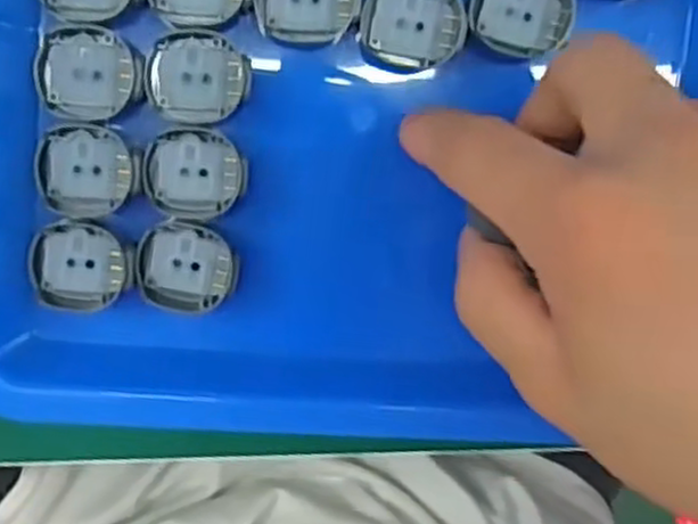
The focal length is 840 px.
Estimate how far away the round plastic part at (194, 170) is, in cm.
23.7
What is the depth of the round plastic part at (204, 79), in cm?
23.4
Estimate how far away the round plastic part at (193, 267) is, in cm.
24.1
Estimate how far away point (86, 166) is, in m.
0.233
